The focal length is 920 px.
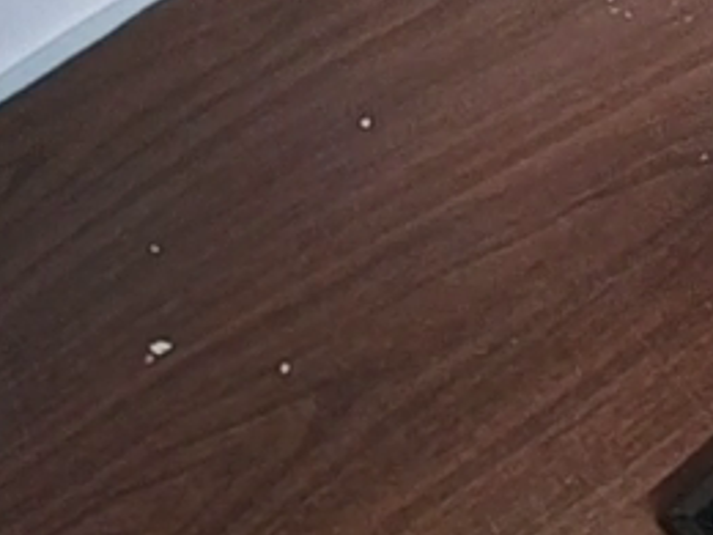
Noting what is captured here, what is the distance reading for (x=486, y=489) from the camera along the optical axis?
0.345 metres

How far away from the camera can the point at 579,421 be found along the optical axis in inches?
13.90

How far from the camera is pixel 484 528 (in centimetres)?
33.8

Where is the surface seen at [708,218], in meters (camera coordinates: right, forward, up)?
(0.154, 0.387, 0.025)

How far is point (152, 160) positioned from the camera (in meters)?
0.430

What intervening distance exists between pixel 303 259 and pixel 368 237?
1.17 inches

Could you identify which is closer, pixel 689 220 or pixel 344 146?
pixel 689 220

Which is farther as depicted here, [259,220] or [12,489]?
[259,220]

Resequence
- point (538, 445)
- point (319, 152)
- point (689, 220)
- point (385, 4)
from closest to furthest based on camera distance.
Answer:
point (538, 445), point (689, 220), point (319, 152), point (385, 4)

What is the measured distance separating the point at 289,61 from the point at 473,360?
0.178 meters

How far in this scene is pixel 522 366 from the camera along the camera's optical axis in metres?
0.366

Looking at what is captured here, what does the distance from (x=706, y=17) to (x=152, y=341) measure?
1.024 feet

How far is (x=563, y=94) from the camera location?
42.3 cm

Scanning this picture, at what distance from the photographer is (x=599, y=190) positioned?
1.305ft

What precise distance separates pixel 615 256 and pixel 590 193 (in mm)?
32

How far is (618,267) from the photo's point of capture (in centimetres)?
38.1

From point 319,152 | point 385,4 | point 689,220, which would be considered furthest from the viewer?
point 385,4

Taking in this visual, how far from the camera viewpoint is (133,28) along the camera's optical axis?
47.1 centimetres

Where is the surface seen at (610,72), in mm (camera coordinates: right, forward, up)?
(120, 426, 94)

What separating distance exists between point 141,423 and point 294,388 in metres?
0.066

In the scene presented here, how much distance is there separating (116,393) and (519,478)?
0.170 metres

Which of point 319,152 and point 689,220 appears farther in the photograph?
point 319,152

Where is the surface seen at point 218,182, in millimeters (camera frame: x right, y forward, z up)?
(-63, 420, 39)
